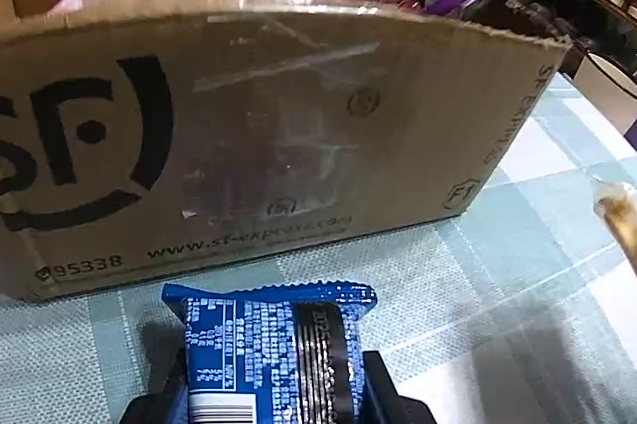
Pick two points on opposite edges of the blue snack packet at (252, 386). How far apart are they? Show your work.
Physical span ≈ 4.6 cm
Endpoints: (189, 387), (363, 385)
Span in pixels = √((363 − 189)² + (387 − 385)²) = 174 px
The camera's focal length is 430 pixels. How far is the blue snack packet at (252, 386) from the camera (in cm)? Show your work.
Depth = focal length × physical span ÷ span in pixels = 430 × 4.6 ÷ 174 = 11.4 cm
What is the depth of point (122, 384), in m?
0.16
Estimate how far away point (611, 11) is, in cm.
112.9
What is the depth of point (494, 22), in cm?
16.0
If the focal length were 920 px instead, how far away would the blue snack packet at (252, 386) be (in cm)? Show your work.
Depth = focal length × physical span ÷ span in pixels = 920 × 4.6 ÷ 174 = 24.3 cm
